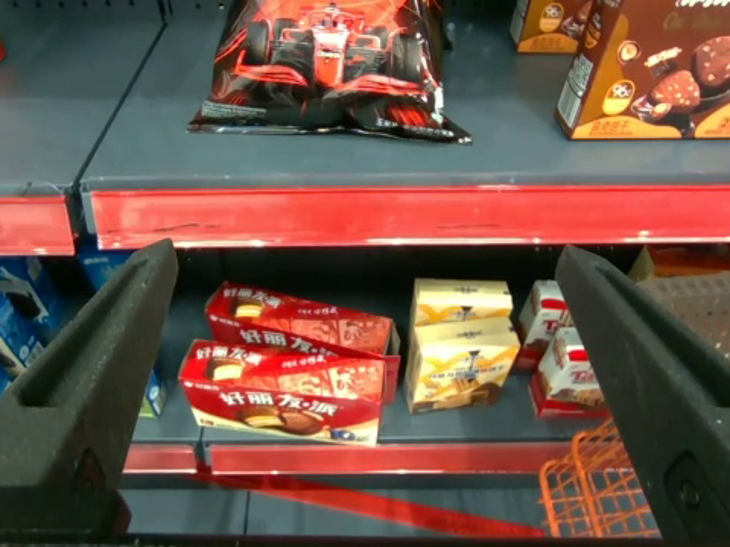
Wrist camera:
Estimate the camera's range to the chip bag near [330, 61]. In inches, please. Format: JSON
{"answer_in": 13}
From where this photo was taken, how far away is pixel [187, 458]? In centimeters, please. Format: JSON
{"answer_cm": 66}
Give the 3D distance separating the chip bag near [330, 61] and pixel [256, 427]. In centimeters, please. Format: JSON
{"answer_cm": 48}
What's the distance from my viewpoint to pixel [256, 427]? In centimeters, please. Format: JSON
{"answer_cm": 65}
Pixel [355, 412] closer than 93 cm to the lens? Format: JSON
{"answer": true}
